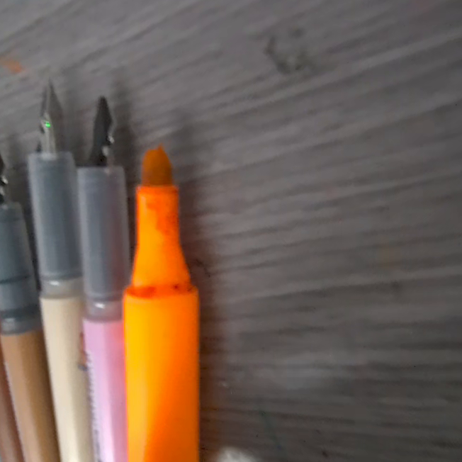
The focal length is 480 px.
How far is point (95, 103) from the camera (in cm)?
10.6
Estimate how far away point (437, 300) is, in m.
0.077
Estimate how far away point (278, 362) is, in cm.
9.4
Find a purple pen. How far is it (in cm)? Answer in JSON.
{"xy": [104, 229], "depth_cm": 9.9}
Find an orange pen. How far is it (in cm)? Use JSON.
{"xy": [161, 294], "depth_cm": 8.9}
